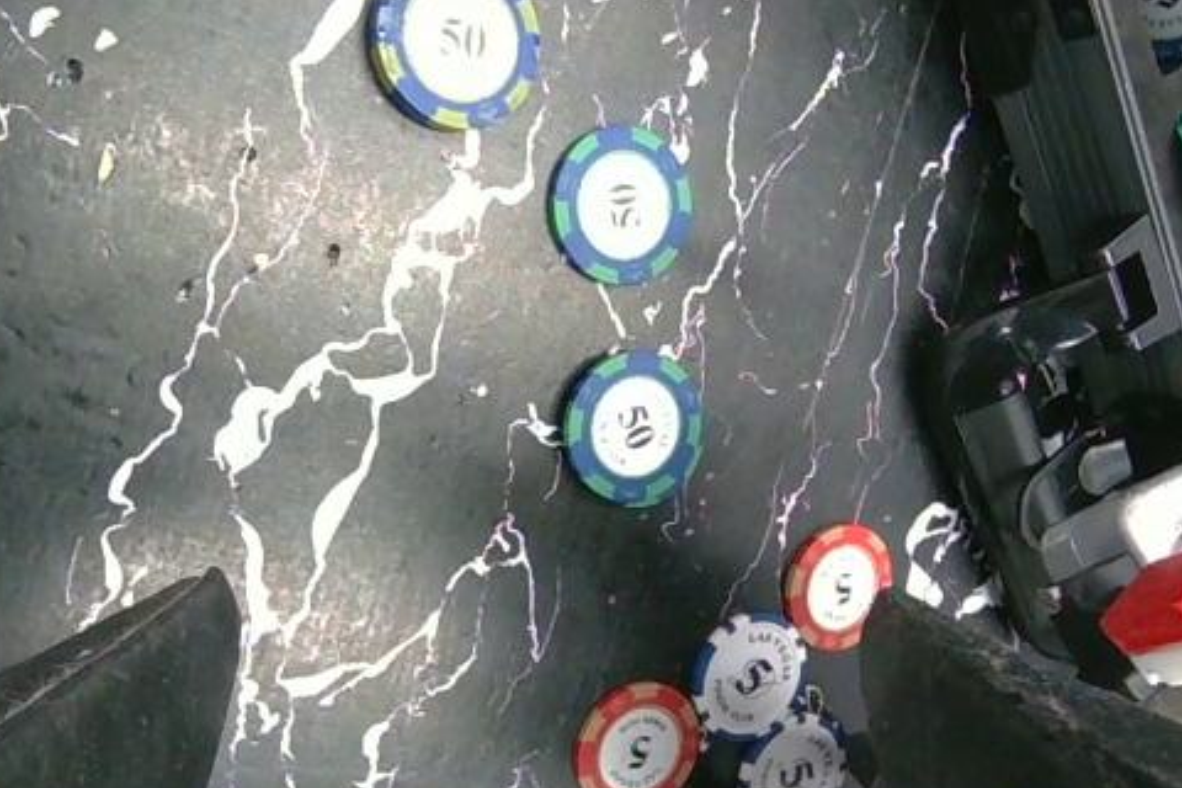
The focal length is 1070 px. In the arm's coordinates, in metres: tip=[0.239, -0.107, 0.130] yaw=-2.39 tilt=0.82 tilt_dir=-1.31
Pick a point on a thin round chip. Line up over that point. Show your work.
Thin round chip: pixel (624, 183)
Going straight down, the gripper lands at: (324, 475)
Offset right in the picture: about 0.078 m
Offset up in the picture: about 0.070 m
Picture right, in the arm's axes = (cos(yaw), sin(yaw)) = (cos(-2.39), sin(-2.39)) = (-0.731, -0.683)
Picture up, in the arm's axes = (-sin(yaw), cos(yaw)) = (0.683, -0.731)
Move = offset right * picture right + offset up * picture up = 0.078 * (-0.731, -0.683) + 0.070 * (0.683, -0.731) = (-0.009, -0.104) m
Goal = tip + move = (0.239, -0.107) + (-0.009, -0.104) = (0.230, -0.211) m
Length of the move = sqrt((-0.009)^2 + (-0.104)^2) = 0.104 m
Lined up to begin with (within 0.02 m)? 0.104 >= 0.02, so no
